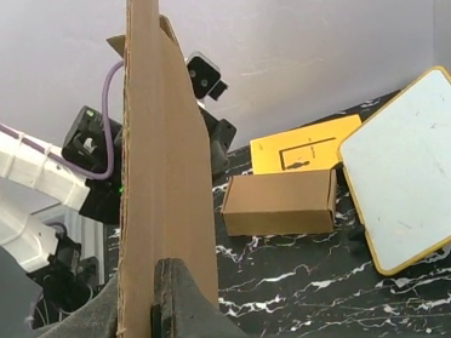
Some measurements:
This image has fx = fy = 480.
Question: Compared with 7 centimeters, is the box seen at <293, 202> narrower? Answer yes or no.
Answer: no

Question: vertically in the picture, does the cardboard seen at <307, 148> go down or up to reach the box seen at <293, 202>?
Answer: down

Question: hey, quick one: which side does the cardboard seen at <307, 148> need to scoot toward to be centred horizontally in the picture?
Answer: left

